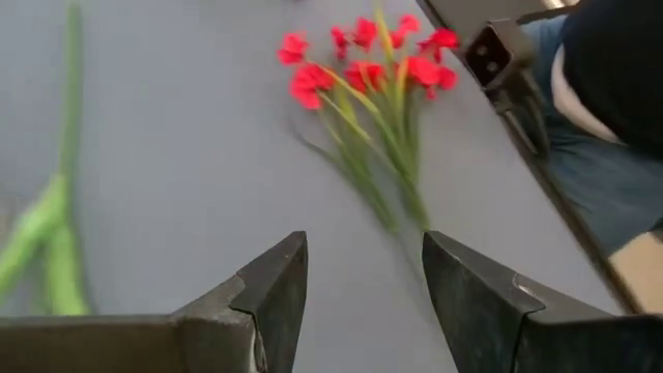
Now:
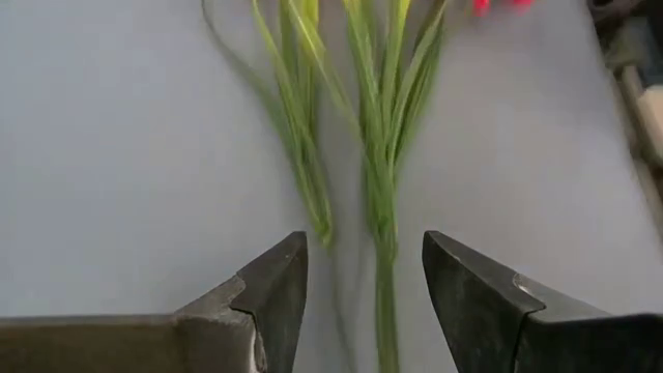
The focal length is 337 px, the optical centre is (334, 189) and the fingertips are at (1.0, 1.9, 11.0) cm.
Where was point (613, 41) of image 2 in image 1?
[496, 101]
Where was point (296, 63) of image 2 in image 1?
[353, 144]
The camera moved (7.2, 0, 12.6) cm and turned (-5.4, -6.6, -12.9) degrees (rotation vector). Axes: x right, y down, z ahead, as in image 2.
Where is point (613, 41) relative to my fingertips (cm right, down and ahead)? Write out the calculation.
Same point in image 1: (496, 101)
Lens distortion: small
With the camera's turn undone = (496, 101) rotated by (5.4, 6.6, 12.9) degrees = (573, 106)
Disparity in y = 106 − 41 = 65 px
Pixels from centre = 106 − 189 = -83 px
Depth = (focal length × move down − pixels from centre × move ahead) ÷ disparity = (337 × 0 − (-83) × 12.6) ÷ 65 = (0 − (-1045.8)) ÷ 65 = 1045.8 ÷ 65 = 16.1 cm
Right of the camera ≈ 13.5 cm
Down from the camera ≈ -7.2 cm
From the fingertips = (right, down, depth) − fingertips = (13.5, -7.2, 16.1) − (1.0, 1.9, 11.0) = (12.5, -9.1, 5.1) cm
Between the fingers? no
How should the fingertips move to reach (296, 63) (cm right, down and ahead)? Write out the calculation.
Same point in image 1: (353, 144)
Lens distortion: small
With the camera's turn undone = (353, 144) rotated by (5.4, 6.6, 12.9) degrees = (406, 121)
Disparity in x = 406 − 296 = 110 px
Pixels from centre = 406 − 334 = 72 px
Depth = (focal length × move right − pixels from centre × move ahead) ÷ disparity = (337 × 7.2 − 72 × 12.6) ÷ 110 = (2426.4 − 907.2) ÷ 110 = 1519.2 ÷ 110 = 13.8 cm
Right of the camera = (x − centre x) × depth ÷ focal length = (296 − 334) × 13.8 ÷ 337 = -1.6 cm
Down from the camera = (y − centre y) × depth ÷ focal length = (63 − 189) × 13.8 ÷ 337 = -5.2 cm
From the fingertips = (right, down, depth) − fingertips = (-1.6, -5.2, 13.8) − (1.0, 1.9, 11.0) = (-2.6, -7.1, 2.8) cm
Between the fingers? no
